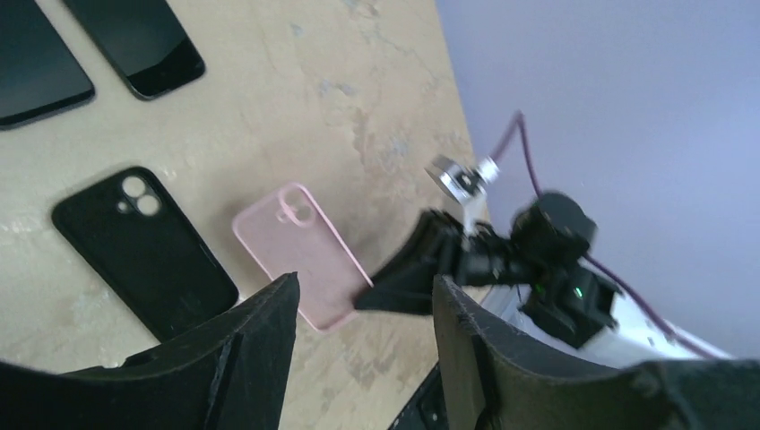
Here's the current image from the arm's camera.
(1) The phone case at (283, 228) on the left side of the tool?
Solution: yes
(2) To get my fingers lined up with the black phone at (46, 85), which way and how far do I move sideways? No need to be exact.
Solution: 23 cm to the left, roughly.
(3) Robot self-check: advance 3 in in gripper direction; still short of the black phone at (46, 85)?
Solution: yes
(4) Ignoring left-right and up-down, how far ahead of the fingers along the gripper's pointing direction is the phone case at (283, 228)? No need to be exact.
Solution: Looks like 15 cm.
